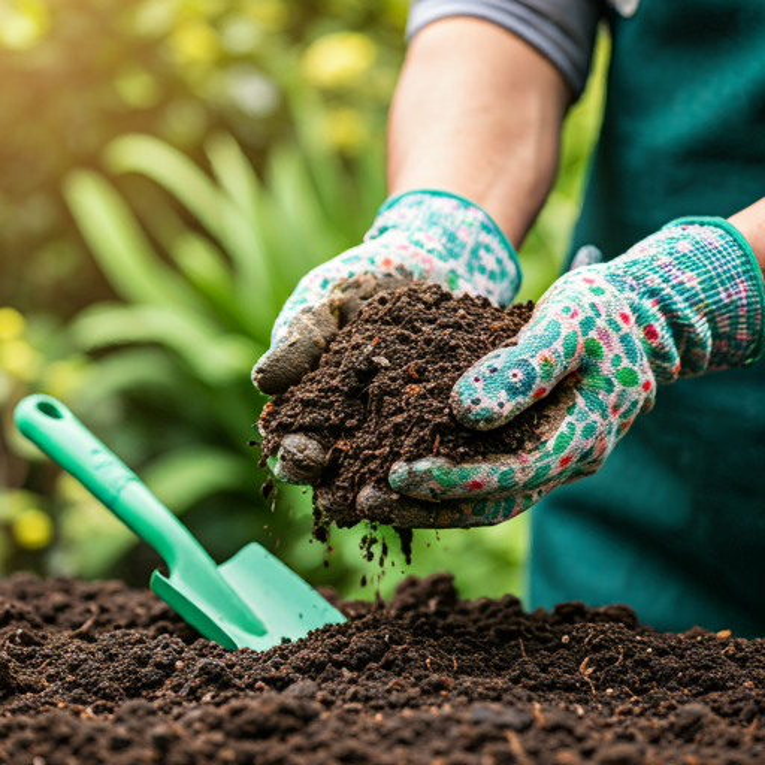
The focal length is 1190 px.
From the camera's point of view, which is nearer: the green glove cuff @ (451, 241) or the clump of soil @ (398, 392)?
1: the clump of soil 2: the green glove cuff
Answer: 1
How much does the green glove cuff @ (451, 241) measure along its longest side?
1: 19.1 cm 2: 9.2 cm 3: 39.8 cm
Answer: 2
What width must the gripper clear to close on the floral patterned glove @ (375, 269)?
1: 4.2 cm 2: 1.0 cm 3: 8.8 cm 4: 2.0 cm
Answer: 3
What's the as-the-crow-flies distance from the clump of soil @ (398, 392) to the green trowel @ (193, 575)?
1: 43.8 cm 2: 28.2 cm 3: 68.0 cm 4: 18.1 cm
Answer: 4
